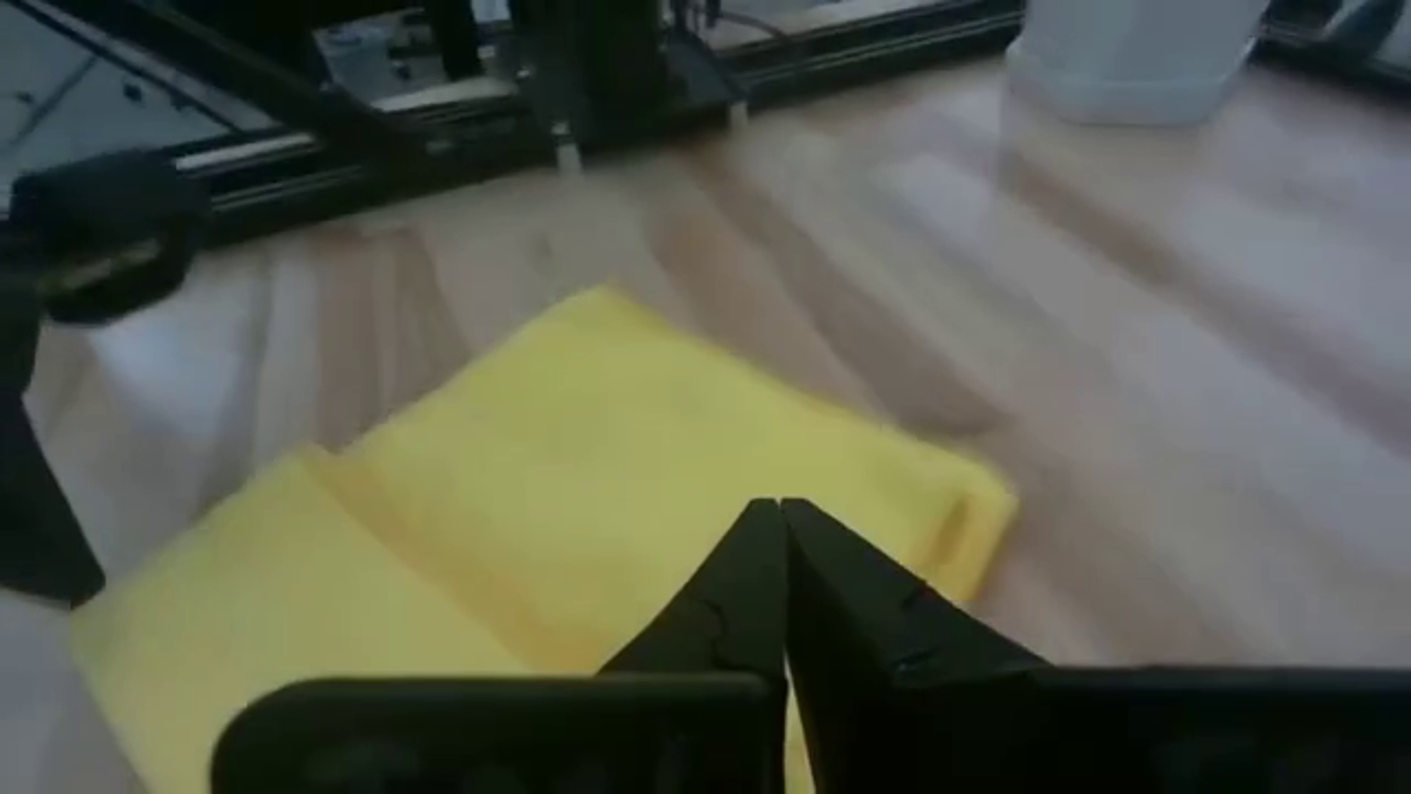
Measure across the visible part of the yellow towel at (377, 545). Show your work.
Actual size ≈ 25.6 cm
Opposite edges: (75, 621), (868, 423)
Size in pixels = √((868 - 75)² + (621 - 423)²) = 817 px
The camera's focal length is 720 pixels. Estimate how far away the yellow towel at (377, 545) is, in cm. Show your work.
Depth = focal length · actual size / size in pixels = 720 · 25.6 / 817 = 22.6 cm
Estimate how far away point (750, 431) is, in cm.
25.1
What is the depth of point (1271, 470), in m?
0.22
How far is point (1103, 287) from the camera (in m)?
0.29
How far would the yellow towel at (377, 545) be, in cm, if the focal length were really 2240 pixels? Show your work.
Depth = focal length · actual size / size in pixels = 2240 · 25.6 / 817 = 70.2 cm
